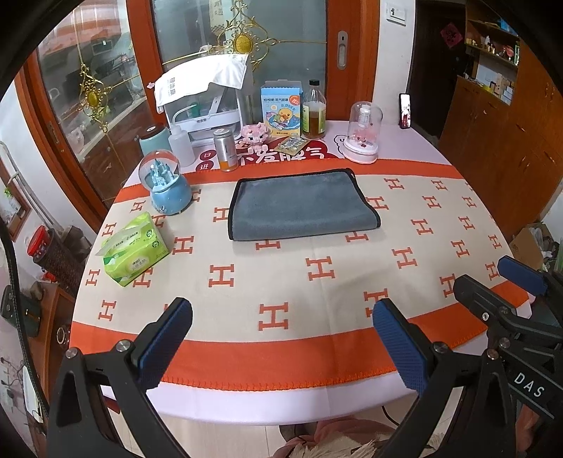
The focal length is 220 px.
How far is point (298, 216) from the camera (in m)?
0.426
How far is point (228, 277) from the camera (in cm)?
37.0
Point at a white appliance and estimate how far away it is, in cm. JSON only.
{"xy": [208, 102], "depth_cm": 55.4}
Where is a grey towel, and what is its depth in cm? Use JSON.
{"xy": [302, 204], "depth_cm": 45.1}
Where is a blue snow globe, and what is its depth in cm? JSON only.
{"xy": [165, 186], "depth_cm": 42.1}
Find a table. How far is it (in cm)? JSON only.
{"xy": [316, 282], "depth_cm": 35.8}
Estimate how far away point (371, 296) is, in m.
0.336
